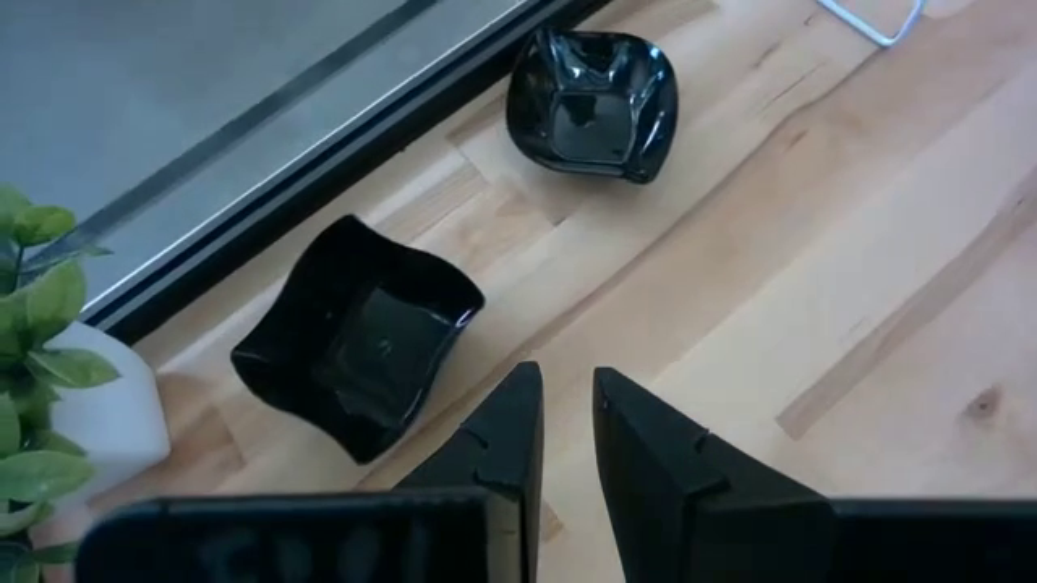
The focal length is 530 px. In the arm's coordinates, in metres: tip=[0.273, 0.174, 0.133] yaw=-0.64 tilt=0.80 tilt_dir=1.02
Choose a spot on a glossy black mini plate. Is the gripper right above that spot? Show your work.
Glossy black mini plate: pixel (341, 355)
Spot straight below the gripper: (577, 470)
Gap right in the picture: about -0.111 m
Gap up in the picture: about 0.053 m
Picture right, in the arm's axes = (cos(yaw), sin(yaw)) = (cos(-0.64), sin(-0.64)) = (0.802, -0.597)
Picture up, in the arm's axes = (-sin(yaw), cos(yaw)) = (0.597, 0.802)
Move = gap right * picture right + gap up * picture up = -0.111 * (0.802, -0.597) + 0.053 * (0.597, 0.802) = (-0.057, 0.109) m
New position = tip + move = (0.273, 0.174) + (-0.057, 0.109) = (0.216, 0.283) m
Length of the move = sqrt((-0.057)^2 + 0.109^2) = 0.123 m
Lined up (within 0.02 m)? 0.123 >= 0.02, so no
